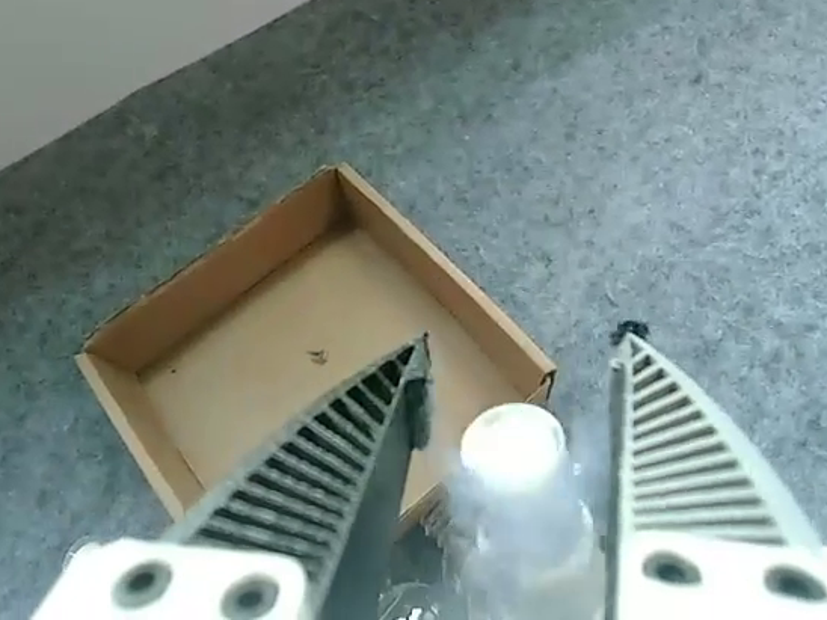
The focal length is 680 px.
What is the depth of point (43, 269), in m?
0.381
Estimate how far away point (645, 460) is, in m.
0.097
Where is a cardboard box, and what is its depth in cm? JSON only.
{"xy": [329, 279], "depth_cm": 36.0}
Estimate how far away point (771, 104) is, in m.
0.393
